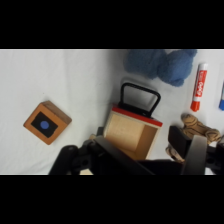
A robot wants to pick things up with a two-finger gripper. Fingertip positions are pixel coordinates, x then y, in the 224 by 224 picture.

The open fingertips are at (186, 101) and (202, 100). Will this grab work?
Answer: Yes

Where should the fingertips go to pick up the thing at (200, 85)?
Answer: [[183, 93], [209, 83]]

